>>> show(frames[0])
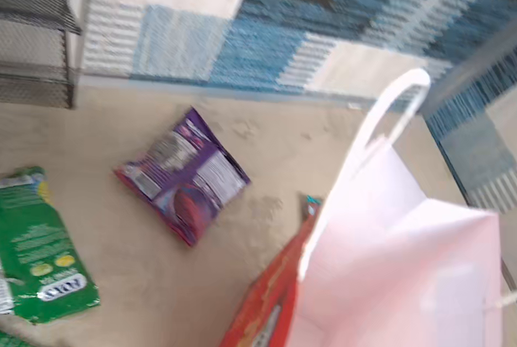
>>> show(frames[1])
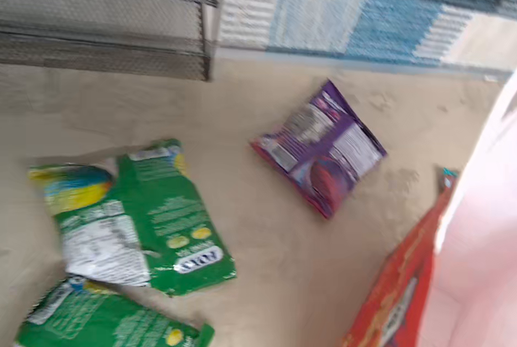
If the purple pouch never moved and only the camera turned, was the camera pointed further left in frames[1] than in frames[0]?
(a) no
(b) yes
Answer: (b) yes
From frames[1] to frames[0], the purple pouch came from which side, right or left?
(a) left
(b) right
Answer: (b) right
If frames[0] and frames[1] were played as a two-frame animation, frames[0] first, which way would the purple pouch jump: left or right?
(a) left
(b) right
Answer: (b) right
